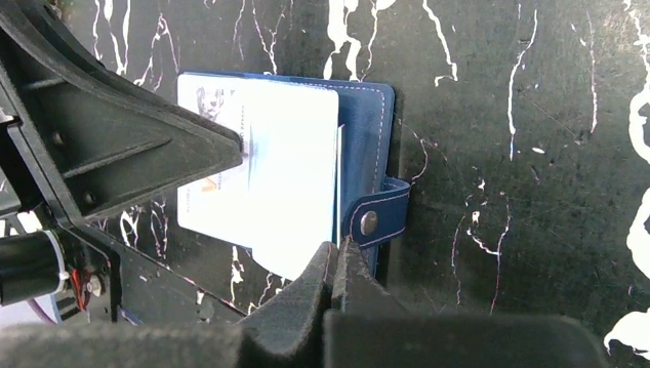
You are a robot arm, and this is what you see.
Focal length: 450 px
What's the camera depth reading for the spot at pixel [78, 267]?
Answer: 17.2in
How far off is the spot at pixel [86, 295] from whoever took this picture?
Answer: 17.2in
Camera-to-spot at pixel [330, 263] range?
Answer: 4.7in
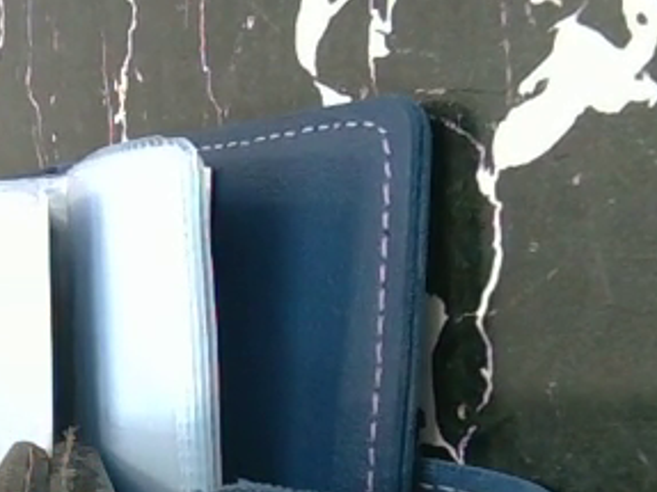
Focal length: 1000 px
What's the camera depth reading for the spot at pixel [422, 339]?
Answer: 4.6in
How far off is the spot at pixel [433, 67] from whoever took this picture?
Answer: 4.7in
Camera-to-spot at pixel [218, 1] range?
Answer: 6.0in
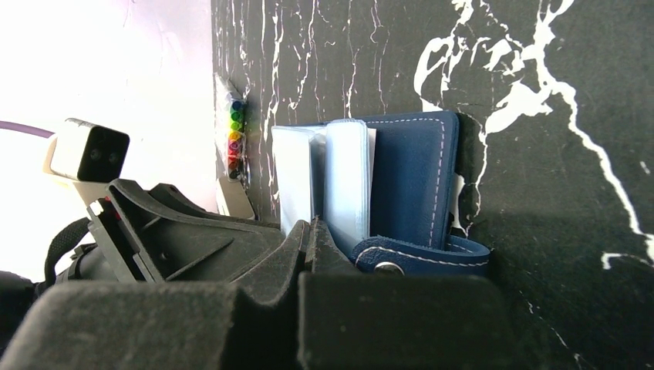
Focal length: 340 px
What's the camera depth reading for the spot at pixel [561, 119]?
Answer: 3.2in
How far off is the spot at pixel [348, 252] from whoever took this picture?
Answer: 4.9in
Camera-to-spot at pixel [411, 33] range?
Answer: 5.0in
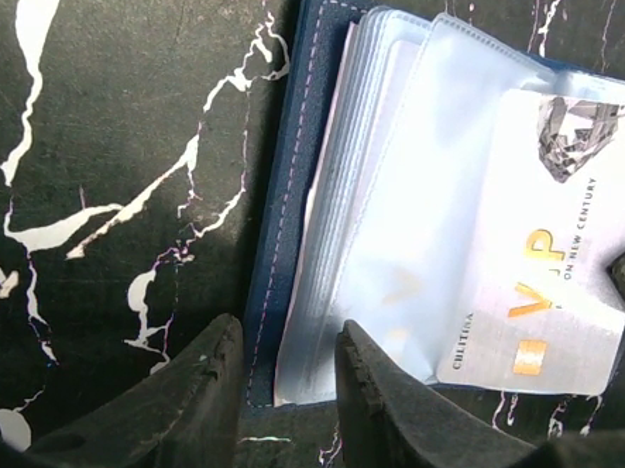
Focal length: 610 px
What's the camera depth reading for the spot at pixel [234, 240]?
Answer: 5.6in
How far off is the spot at pixel [236, 457] from whoever took this picture?
Answer: 6.4in
Camera-to-spot at pixel [161, 181] range?
Answer: 5.1in
